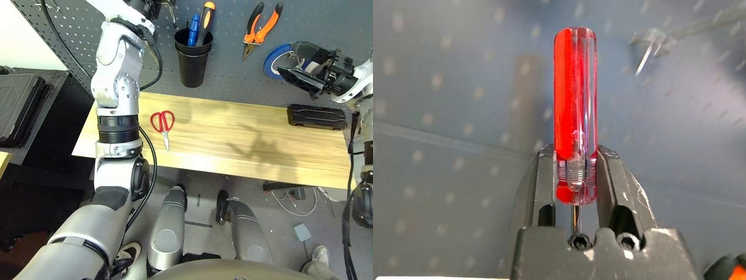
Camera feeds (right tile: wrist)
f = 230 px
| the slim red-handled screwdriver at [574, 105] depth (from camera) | 11cm |
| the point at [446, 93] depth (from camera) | 14cm |
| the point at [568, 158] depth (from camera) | 11cm |
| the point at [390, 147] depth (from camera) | 14cm |
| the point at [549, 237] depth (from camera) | 6cm |
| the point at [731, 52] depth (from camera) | 22cm |
